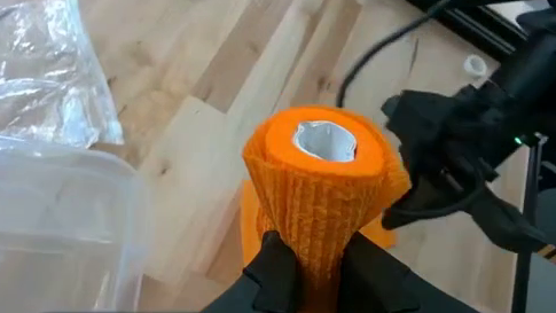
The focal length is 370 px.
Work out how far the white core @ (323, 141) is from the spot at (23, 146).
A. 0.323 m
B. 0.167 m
A
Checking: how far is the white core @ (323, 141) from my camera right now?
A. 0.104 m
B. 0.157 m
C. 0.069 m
A
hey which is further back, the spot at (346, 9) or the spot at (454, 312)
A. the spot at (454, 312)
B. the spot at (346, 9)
B
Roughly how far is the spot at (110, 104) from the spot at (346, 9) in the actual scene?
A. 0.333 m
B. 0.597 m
A
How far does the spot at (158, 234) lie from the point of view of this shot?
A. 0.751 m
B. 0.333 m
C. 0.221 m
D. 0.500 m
B
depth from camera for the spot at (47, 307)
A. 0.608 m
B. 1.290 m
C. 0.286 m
C
